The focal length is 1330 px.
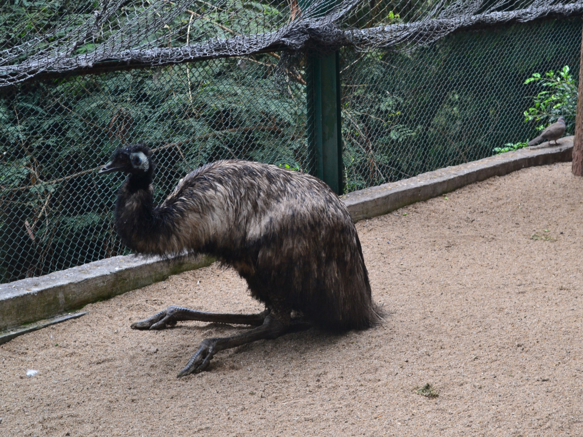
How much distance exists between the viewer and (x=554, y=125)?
14.9 metres

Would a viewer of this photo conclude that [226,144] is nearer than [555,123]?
Yes

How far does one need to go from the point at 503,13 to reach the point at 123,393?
8703mm

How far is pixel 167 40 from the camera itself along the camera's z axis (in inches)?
419

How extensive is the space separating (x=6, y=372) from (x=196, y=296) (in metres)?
2.15

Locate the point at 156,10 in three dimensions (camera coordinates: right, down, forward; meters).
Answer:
(-0.89, -1.38, 8.82)

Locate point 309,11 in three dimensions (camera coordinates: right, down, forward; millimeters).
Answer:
(150, -1722, 11062)

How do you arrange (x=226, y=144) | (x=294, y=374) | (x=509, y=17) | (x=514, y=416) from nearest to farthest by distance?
(x=514, y=416) < (x=294, y=374) < (x=226, y=144) < (x=509, y=17)

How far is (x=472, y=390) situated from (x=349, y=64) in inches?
258

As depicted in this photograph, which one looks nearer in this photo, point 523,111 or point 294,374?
point 294,374

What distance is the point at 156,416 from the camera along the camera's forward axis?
6.19m

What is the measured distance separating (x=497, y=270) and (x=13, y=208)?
3.45 m

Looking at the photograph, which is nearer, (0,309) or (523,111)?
(0,309)

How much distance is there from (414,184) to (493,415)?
7131 mm

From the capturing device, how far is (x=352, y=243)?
750 centimetres

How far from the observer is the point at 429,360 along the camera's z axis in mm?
6878

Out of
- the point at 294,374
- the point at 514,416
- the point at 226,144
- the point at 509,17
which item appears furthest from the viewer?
the point at 509,17

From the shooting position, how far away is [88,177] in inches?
390

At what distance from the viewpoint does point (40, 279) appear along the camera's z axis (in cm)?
856

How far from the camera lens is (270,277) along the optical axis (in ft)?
23.2

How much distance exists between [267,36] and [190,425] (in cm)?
505

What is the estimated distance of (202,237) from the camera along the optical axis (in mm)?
6993

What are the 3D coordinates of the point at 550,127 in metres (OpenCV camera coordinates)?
(2.89, -1.02, 14.89)
